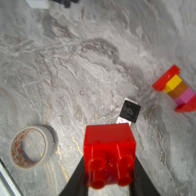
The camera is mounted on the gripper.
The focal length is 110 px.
The red lego brick at (109, 149) is approximately 3.3 cm in width.
The camera depth at the red lego brick at (109, 149) is 6.9 cm.
